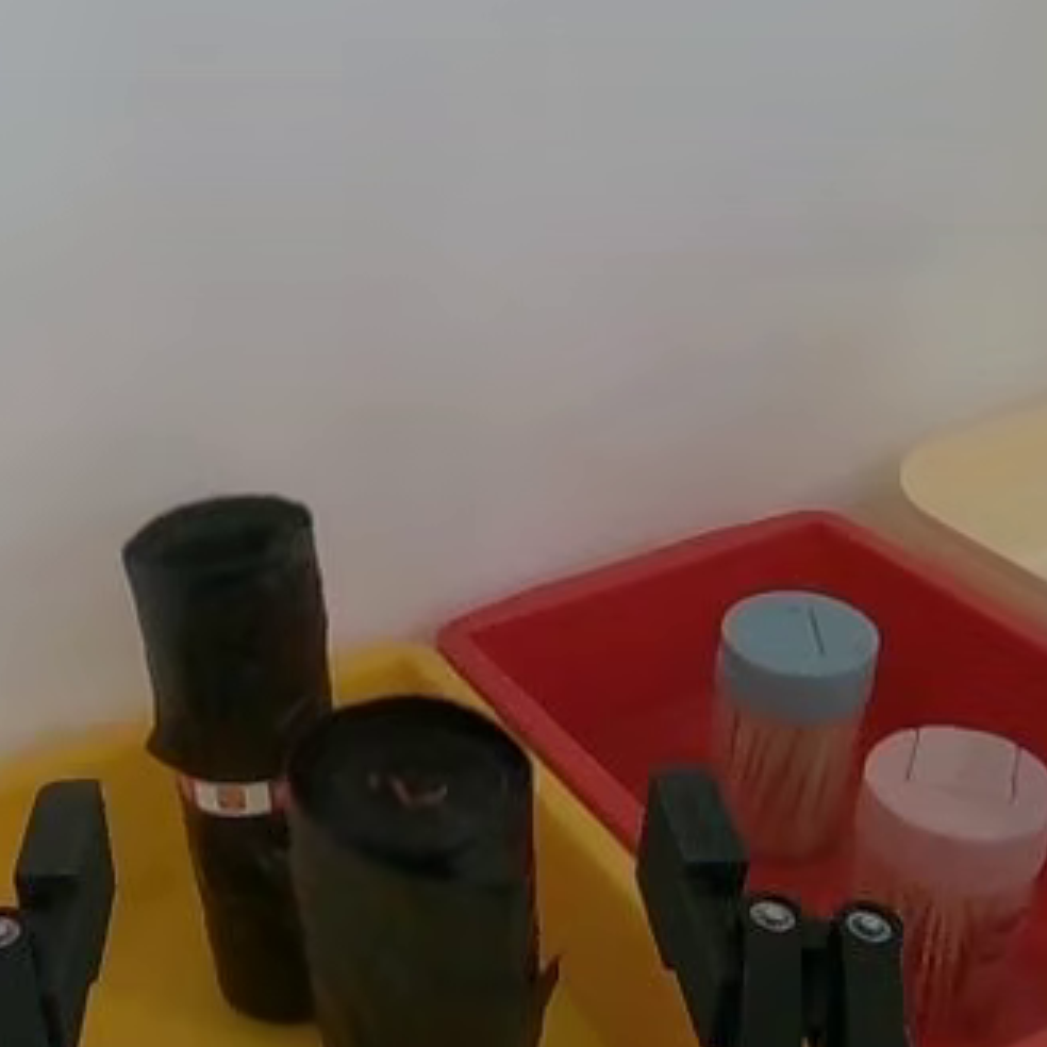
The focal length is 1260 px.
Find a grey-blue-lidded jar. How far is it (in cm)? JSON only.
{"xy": [799, 655], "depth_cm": 40.1}
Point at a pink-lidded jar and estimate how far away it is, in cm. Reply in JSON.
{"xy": [956, 799], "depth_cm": 33.4}
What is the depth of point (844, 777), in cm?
41.9
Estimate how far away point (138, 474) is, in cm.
37.8
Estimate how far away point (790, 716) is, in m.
0.400
